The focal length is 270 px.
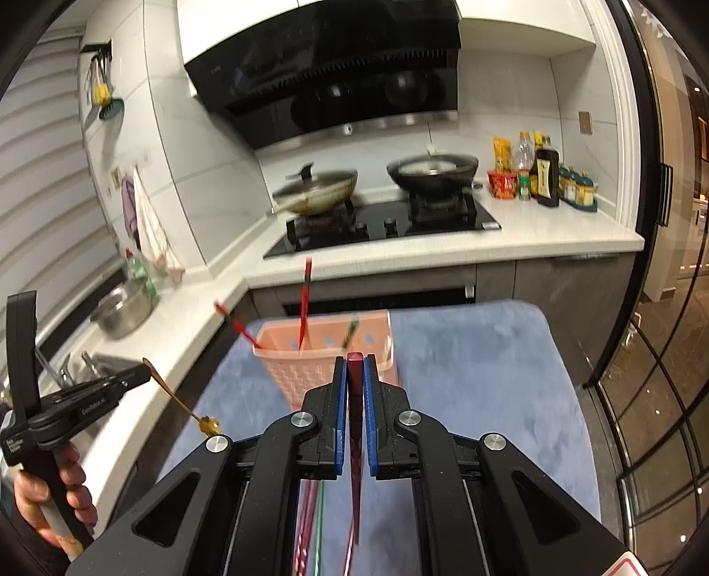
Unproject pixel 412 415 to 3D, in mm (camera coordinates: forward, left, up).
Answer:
(77, -17, -36)

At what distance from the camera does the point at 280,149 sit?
3.441ft

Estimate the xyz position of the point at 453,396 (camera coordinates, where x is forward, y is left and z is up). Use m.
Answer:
(0.386, -0.149, -0.152)

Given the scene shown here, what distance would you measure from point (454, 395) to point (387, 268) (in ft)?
1.32

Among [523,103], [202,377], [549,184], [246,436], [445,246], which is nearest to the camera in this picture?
[246,436]

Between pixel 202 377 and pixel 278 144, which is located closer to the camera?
pixel 202 377

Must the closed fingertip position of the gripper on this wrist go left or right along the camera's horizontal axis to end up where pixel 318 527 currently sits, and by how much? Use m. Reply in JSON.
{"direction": "left", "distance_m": 0.050}

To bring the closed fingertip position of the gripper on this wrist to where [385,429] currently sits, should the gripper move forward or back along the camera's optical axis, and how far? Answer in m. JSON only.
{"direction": "back", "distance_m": 0.054}

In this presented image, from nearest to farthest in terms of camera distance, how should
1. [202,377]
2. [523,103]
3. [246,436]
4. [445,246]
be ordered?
1. [246,436]
2. [202,377]
3. [445,246]
4. [523,103]

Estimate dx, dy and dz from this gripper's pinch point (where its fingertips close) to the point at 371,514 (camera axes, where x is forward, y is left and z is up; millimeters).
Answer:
(135, -18, -234)

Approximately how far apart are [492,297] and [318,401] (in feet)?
2.50

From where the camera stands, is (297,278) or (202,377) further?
(297,278)

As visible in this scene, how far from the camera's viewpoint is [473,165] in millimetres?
744

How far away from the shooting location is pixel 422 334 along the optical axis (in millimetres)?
513

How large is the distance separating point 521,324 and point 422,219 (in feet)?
1.65

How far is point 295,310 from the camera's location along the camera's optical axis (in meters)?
0.86

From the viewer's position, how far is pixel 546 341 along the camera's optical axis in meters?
0.41

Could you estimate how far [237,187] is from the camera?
0.98m

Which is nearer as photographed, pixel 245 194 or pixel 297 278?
pixel 297 278

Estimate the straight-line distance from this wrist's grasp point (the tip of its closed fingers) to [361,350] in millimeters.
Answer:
273

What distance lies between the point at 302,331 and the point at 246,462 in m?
0.32

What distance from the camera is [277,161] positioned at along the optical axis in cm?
113.5

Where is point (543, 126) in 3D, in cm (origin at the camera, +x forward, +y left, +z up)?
(83.3, -83.6, 76.8)

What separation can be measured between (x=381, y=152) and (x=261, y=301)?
0.79m

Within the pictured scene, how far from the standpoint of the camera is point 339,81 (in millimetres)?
762

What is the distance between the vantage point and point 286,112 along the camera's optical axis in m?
0.88

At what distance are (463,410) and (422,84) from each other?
1.02 metres
